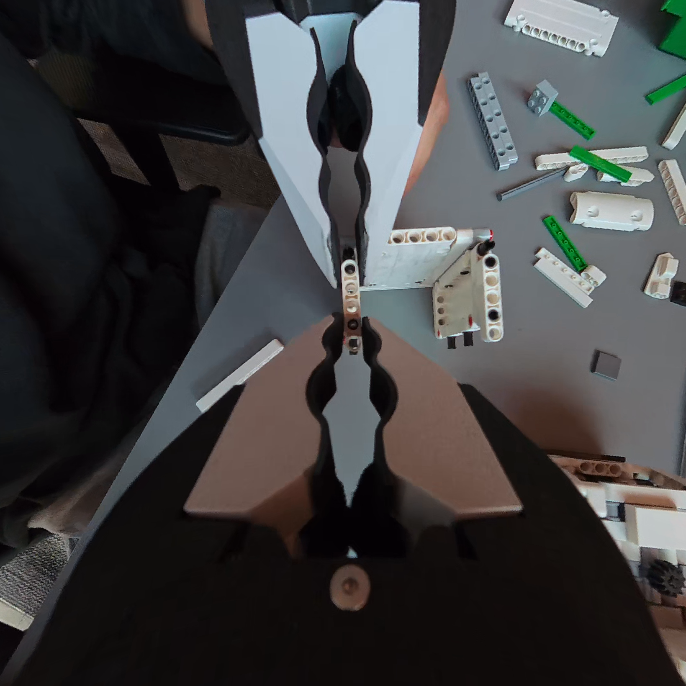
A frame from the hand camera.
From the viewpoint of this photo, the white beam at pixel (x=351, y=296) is 6 in away.
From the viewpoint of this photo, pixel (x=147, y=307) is 14 in away.
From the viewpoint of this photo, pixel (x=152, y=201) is 17 in away.
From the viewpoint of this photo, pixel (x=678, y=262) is 9 in away.
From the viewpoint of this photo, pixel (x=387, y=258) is 7 in away.
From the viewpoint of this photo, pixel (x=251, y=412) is 3 in away.
